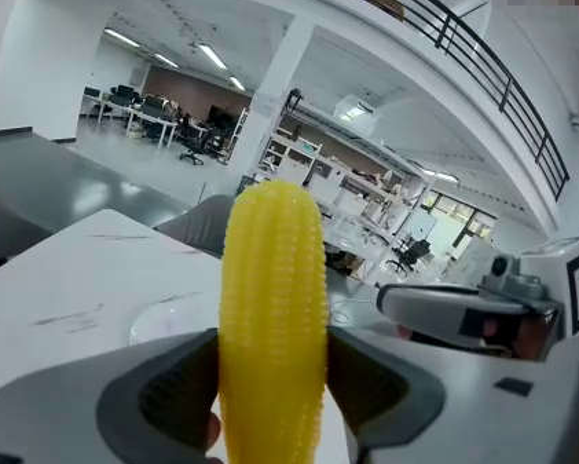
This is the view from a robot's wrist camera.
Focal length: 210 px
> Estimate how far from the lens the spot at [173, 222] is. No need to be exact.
0.8 meters
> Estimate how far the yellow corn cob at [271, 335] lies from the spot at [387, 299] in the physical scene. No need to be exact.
0.1 meters
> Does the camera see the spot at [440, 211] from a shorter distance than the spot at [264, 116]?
no
